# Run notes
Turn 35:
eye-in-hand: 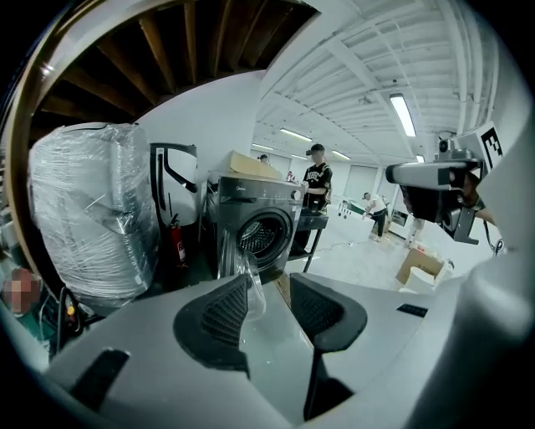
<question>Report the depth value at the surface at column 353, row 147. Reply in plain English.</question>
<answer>The camera is separated from the surface at column 353, row 147 by 12.4 ft.</answer>
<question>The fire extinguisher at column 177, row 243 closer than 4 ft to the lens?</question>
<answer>yep</answer>
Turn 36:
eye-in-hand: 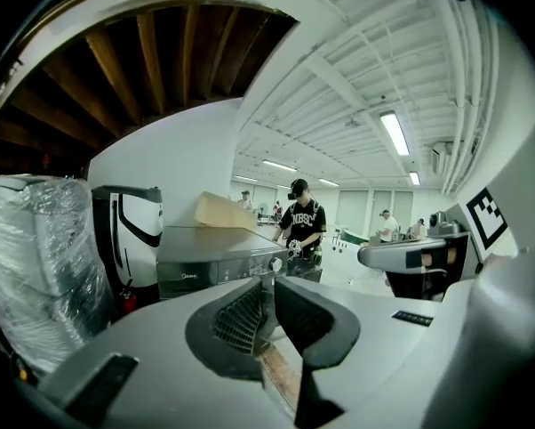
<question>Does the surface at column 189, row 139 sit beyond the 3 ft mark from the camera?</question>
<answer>yep</answer>
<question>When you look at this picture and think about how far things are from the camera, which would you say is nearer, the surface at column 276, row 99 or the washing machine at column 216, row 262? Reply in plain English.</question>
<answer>Depth-wise, of the surface at column 276, row 99 and the washing machine at column 216, row 262, the nearer is the washing machine at column 216, row 262.</answer>
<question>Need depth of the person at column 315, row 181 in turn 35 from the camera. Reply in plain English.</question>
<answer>The estimated depth of the person at column 315, row 181 in turn 35 from the camera is 4.9 ft.</answer>
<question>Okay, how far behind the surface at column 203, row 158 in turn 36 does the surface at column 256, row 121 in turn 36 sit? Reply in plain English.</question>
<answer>The depth offset of the surface at column 256, row 121 in turn 36 relative to the surface at column 203, row 158 in turn 36 is 2.7 ft.</answer>
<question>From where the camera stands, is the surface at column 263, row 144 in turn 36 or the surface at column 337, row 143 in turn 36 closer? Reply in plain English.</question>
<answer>Looking at the surface at column 263, row 144 in turn 36 and the surface at column 337, row 143 in turn 36, what sits nearer the lens is the surface at column 337, row 143 in turn 36.</answer>
